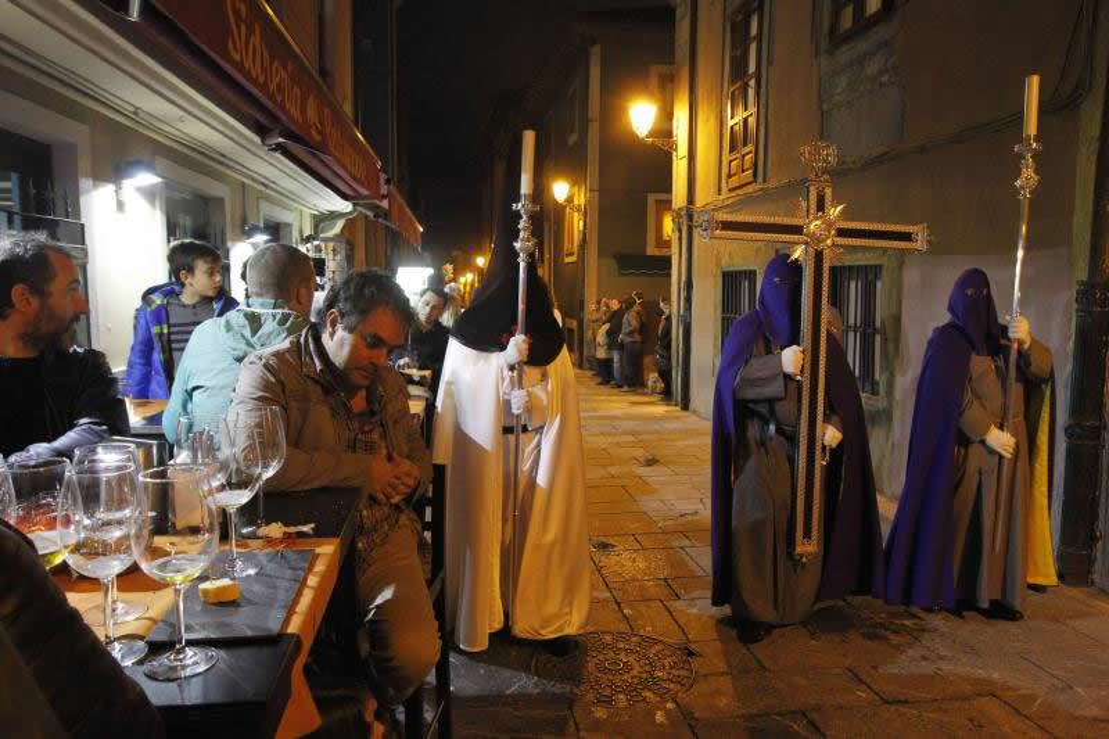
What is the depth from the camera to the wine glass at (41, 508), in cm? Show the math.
Opposite edges: (49, 458), (49, 570)
Physical size across the view ~ 23.7 cm
Apparent size = 570 - 458 = 112 px
Focal length ~ 750 px
Depth = focal length * physical size / apparent size = 750 * 23.7 / 112 = 158.7 cm
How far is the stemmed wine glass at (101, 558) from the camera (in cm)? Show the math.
Opposite edges: (112, 461), (124, 666)
Physical size across the view ~ 38.1 cm
Apparent size = sqrt((124 - 112)**2 + (666 - 461)**2) = 205 px
Depth = focal length * physical size / apparent size = 750 * 38.1 / 205 = 139.4 cm
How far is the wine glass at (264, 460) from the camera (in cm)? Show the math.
Opposite edges: (244, 408), (258, 533)
Physical size across the view ~ 33.5 cm
Apparent size = sqrt((258 - 244)**2 + (533 - 408)**2) = 126 px
Depth = focal length * physical size / apparent size = 750 * 33.5 / 126 = 199.4 cm
